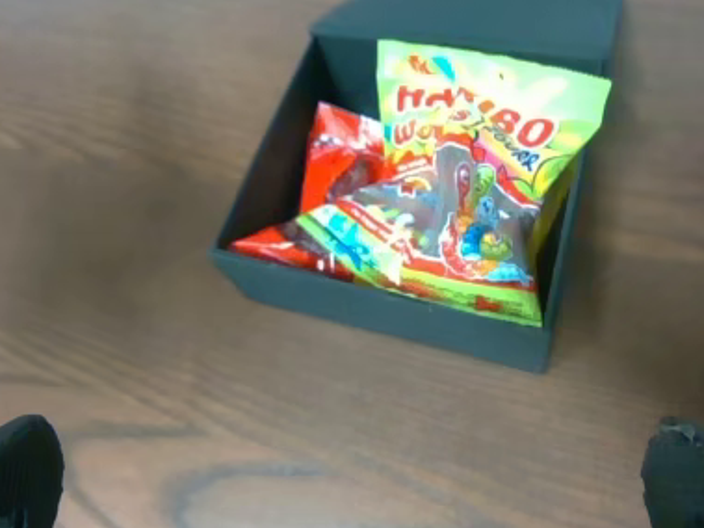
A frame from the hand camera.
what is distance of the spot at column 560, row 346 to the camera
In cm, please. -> 36.3
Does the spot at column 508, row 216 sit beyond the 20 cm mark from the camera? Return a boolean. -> true
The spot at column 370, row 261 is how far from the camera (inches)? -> 12.9
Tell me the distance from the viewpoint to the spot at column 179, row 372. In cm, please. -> 41.0
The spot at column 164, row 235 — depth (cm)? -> 46.4
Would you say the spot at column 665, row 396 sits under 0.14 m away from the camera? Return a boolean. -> false
